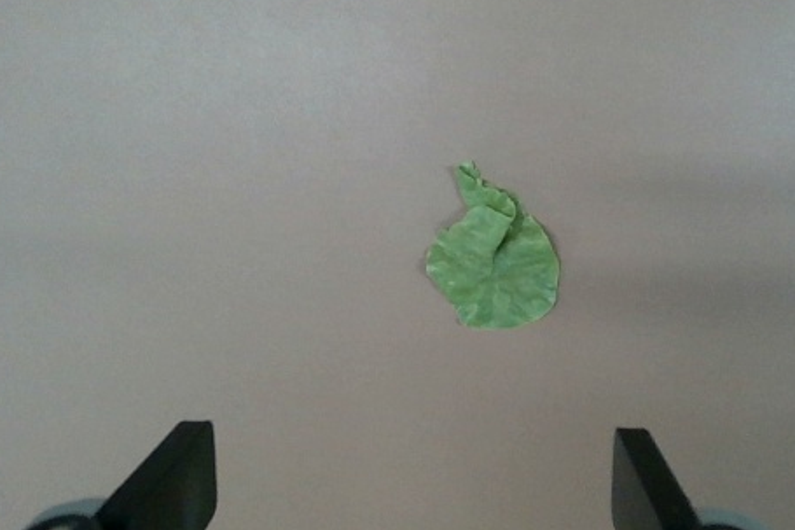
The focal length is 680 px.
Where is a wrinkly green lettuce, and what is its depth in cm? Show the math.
Position in the image: (493, 266)
Edge pixels: (443, 295), (528, 214)
Size in the image = sqrt((528 - 443)^2 + (295 - 214)^2) = 117 px
True size: about 10.2 cm
Distance = focal length * true size / size in the image = 680 * 10.2 / 117 = 59.3 cm
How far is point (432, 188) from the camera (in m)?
0.58
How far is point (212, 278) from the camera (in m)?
0.60
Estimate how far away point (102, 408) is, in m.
0.62
